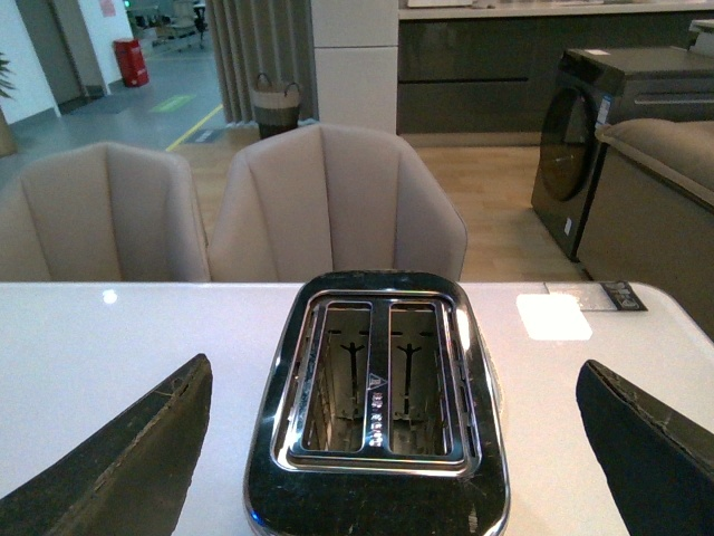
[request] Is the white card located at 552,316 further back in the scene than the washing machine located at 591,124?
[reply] no
